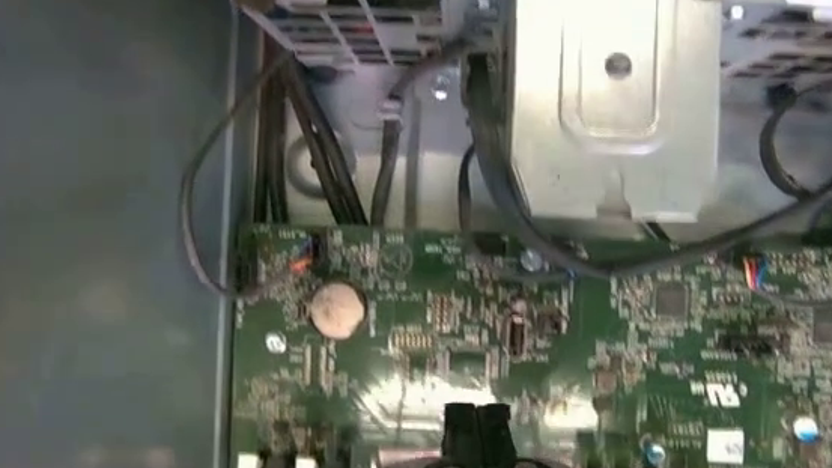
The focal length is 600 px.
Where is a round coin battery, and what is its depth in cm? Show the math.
Location: (336, 307)
Opposite edges: (317, 329), (356, 289)
Size in pixels = √((356 − 317)² + (329 − 289)²) = 56 px
Physical size ≈ 2.0 cm
Distance = focal length × physical size ÷ size in pixels = 600 × 2.0 ÷ 56 = 21.4 cm
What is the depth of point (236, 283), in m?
0.215
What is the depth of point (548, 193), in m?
0.140
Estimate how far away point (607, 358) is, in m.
0.220
